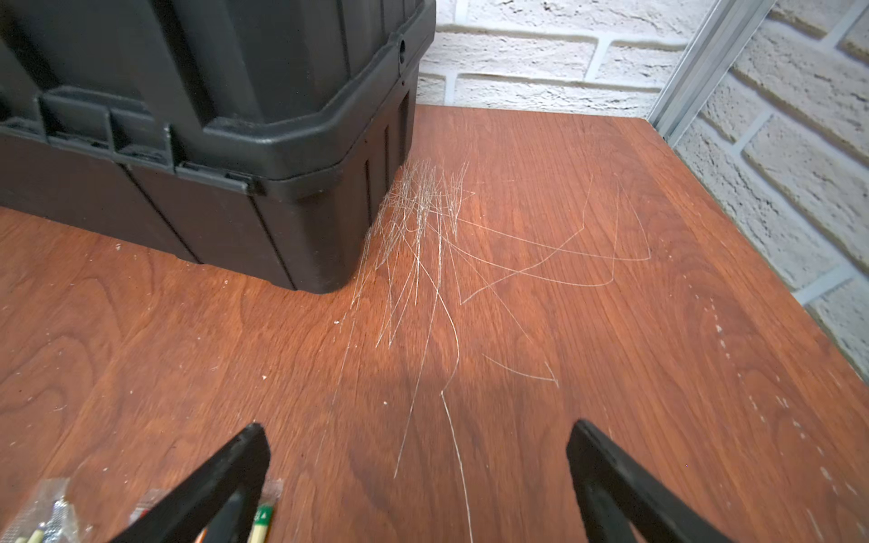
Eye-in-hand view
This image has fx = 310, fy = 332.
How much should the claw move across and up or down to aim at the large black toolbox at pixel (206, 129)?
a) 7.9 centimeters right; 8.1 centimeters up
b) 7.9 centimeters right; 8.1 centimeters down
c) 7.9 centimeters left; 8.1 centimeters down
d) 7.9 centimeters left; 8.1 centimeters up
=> d) 7.9 centimeters left; 8.1 centimeters up
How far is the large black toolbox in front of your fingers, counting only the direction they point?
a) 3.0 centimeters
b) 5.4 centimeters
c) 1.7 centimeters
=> b) 5.4 centimeters
